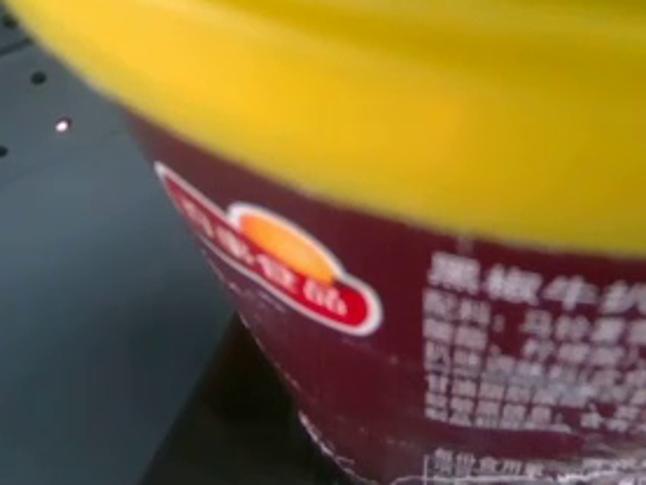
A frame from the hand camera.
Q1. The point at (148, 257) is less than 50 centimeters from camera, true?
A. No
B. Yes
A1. B

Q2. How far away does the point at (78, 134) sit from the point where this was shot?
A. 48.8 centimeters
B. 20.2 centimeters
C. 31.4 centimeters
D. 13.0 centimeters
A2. C

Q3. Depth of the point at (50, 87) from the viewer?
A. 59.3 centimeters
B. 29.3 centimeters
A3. B

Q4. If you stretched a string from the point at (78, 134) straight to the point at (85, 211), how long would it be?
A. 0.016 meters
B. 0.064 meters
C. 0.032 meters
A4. C

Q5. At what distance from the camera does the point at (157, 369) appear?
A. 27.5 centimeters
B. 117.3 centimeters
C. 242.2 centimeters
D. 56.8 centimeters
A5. A

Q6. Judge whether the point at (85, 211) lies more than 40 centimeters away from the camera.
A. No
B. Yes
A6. A

